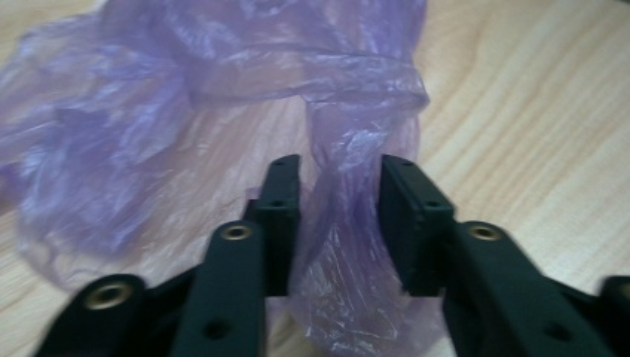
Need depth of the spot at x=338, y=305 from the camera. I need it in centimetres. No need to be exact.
9
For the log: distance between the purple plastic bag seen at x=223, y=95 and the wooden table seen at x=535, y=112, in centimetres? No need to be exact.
14
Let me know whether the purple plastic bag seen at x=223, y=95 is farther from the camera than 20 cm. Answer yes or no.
no
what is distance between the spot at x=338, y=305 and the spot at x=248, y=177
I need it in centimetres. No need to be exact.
5
